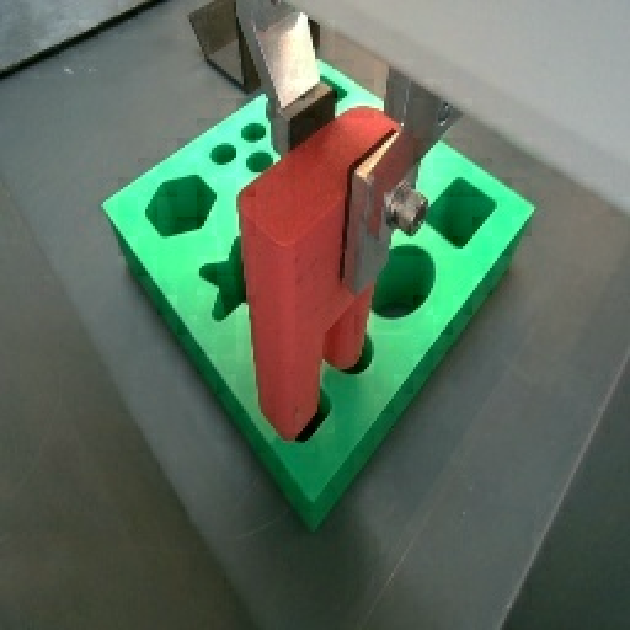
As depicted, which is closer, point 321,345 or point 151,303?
point 321,345

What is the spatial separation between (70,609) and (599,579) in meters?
0.23

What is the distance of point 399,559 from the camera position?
222 mm

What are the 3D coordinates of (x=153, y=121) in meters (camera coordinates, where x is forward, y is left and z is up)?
(0.419, 0.168, 0.161)

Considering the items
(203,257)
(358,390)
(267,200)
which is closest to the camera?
(267,200)

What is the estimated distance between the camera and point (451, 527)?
0.23 metres

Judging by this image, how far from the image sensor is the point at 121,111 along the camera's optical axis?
0.43 meters

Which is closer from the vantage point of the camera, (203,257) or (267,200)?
(267,200)

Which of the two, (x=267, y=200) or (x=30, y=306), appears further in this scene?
(x=30, y=306)

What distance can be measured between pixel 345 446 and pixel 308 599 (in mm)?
71

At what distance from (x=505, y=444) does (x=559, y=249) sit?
157 mm

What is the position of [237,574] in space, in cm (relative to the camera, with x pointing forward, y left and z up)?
(22.0, 4.0, -11.0)

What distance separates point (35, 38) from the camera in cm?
50.0

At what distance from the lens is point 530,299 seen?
305 mm

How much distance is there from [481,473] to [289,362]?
16.3 centimetres

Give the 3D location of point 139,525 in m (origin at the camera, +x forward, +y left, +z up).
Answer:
(0.202, 0.089, -0.082)

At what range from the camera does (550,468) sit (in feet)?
0.80

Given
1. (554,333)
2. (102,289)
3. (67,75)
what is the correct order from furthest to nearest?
(67,75)
(102,289)
(554,333)

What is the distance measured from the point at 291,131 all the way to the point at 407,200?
4.4 cm

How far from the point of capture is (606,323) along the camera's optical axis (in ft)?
0.96

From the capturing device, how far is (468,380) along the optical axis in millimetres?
273

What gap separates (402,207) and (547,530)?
0.663 feet

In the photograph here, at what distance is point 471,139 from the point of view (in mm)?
399
